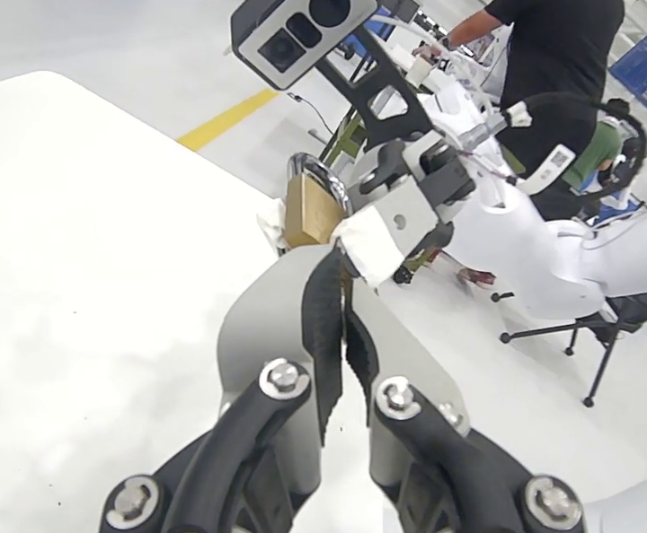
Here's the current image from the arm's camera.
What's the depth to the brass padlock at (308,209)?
14.3 centimetres.
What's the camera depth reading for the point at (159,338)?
41.0 centimetres.
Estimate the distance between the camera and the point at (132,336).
39.6 centimetres.
